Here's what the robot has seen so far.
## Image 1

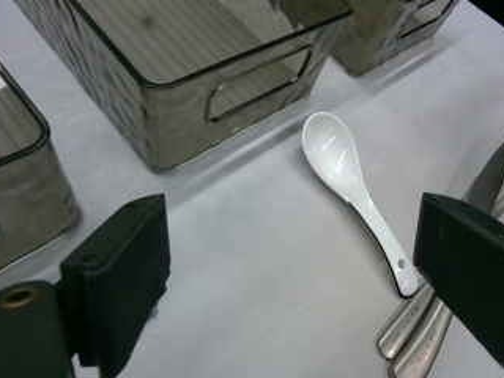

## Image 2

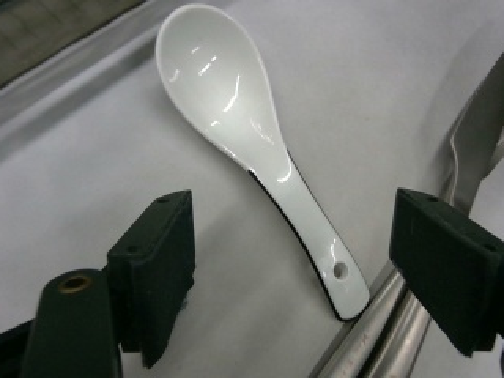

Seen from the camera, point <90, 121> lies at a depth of 13.7 centimetres.
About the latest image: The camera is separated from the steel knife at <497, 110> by 15.3 centimetres.
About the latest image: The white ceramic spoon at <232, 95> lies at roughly 14.7 centimetres from the camera.
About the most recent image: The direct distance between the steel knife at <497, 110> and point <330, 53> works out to 8.3 centimetres.
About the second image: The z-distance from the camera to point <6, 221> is 12.2 centimetres.
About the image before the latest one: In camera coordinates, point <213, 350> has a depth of 17.8 centimetres.
